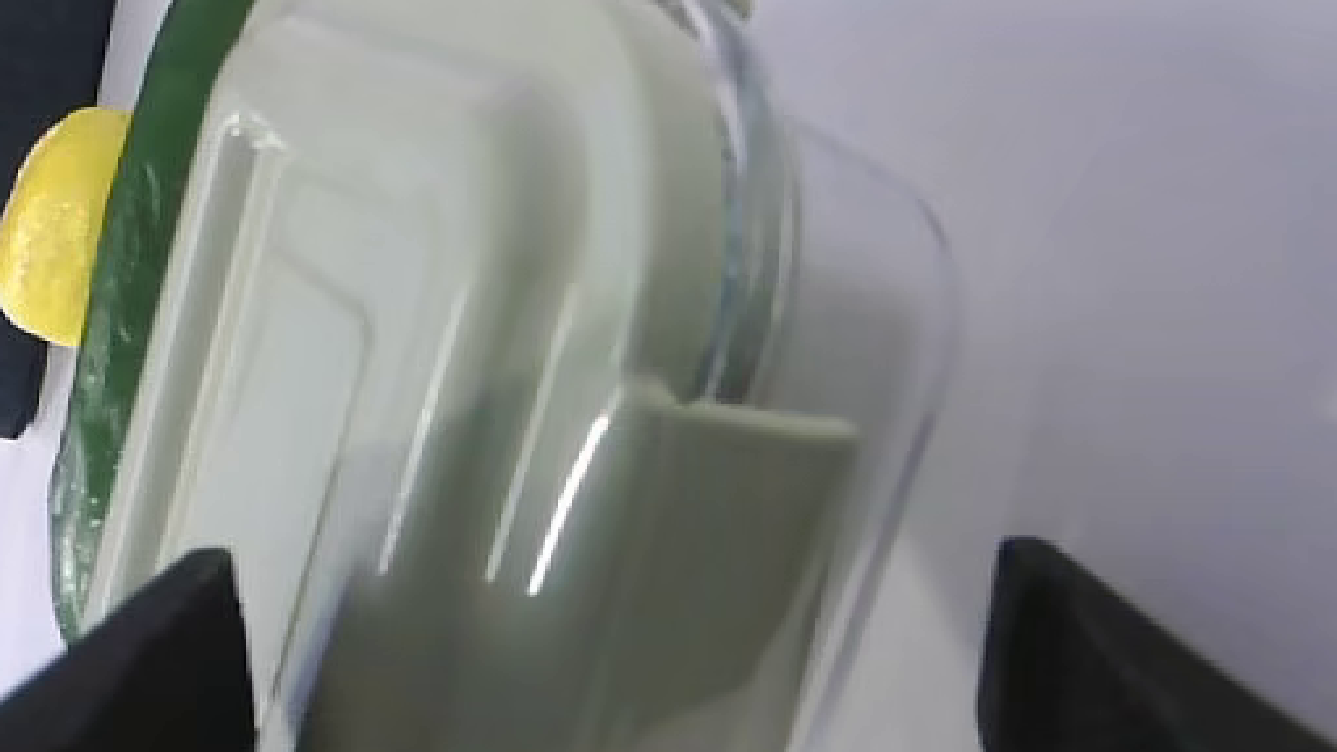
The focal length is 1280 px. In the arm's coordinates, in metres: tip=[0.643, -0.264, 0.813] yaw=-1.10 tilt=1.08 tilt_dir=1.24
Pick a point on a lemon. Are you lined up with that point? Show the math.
Lemon: at (43, 258)
Where the gripper would land if lowered vertically: (609, 630)
Error right in the image ≈ -0.228 m
Error up in the image ≈ 0.101 m
Image right, in the arm's axes = (cos(yaw), sin(yaw)) = (cos(-1.10), sin(-1.10)) = (0.454, -0.891)
Image up, in the arm's axes = (-sin(yaw), cos(yaw)) = (0.891, 0.454)
Move = error right × image right + error up × image up = -0.228 × (0.454, -0.891) + 0.101 × (0.891, 0.454) = (-0.014, 0.249) m
Target = tip + move = (0.643, -0.264) + (-0.014, 0.249) = (0.629, -0.015) m
Length of the move = √((-0.014)² + 0.249²) = 0.249 m
Lined up (within 0.02 m)? 0.249 ≥ 0.02, so no
